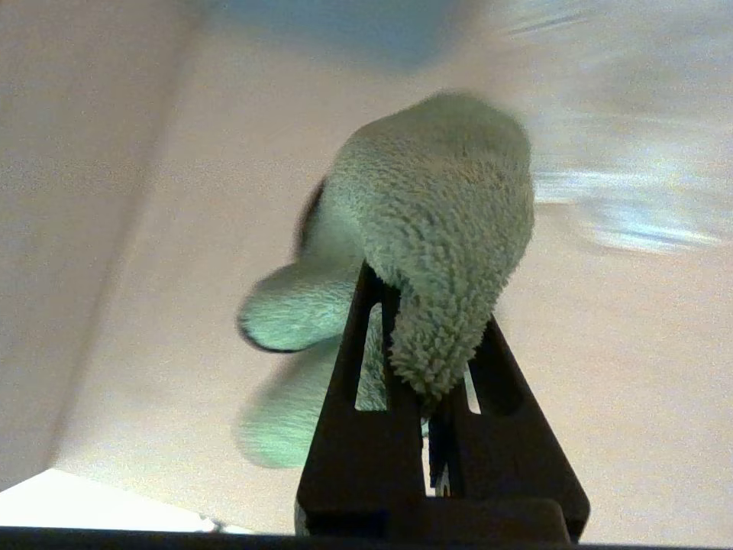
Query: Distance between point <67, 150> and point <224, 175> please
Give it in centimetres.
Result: approximately 9.8 centimetres
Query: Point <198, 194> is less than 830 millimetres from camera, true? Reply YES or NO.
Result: YES
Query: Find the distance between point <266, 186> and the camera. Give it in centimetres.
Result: approximately 34.1 centimetres
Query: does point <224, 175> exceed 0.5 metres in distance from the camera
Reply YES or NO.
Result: NO
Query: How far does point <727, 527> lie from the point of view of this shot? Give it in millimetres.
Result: approximately 324 millimetres
